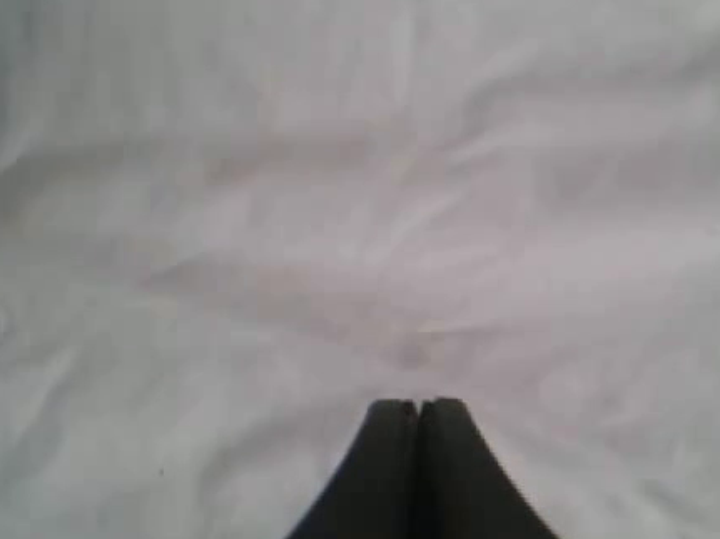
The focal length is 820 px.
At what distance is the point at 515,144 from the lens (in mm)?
210

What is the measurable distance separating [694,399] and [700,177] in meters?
0.054

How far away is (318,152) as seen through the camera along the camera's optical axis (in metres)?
0.226

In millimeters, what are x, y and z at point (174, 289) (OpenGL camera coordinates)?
(-53, -6, -239)

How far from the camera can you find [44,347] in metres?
0.256

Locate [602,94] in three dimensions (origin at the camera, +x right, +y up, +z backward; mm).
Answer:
(61, 44, -204)

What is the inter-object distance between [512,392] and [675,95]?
3.36 inches

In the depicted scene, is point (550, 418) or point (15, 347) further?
point (15, 347)

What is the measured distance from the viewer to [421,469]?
9.7 cm

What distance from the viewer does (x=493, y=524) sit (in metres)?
0.084

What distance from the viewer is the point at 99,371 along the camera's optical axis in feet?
0.818

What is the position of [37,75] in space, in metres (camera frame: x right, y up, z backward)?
(-0.098, 0.059, -0.257)

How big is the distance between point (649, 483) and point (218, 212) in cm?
13.4

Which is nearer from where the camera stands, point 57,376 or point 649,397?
point 649,397

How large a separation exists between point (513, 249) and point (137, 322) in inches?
4.36

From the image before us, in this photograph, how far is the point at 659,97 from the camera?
0.655ft

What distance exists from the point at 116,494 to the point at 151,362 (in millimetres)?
39

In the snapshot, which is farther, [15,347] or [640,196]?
[15,347]

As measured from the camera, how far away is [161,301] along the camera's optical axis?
0.241 meters

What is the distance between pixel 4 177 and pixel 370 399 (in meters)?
0.133

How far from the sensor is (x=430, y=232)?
0.709 ft
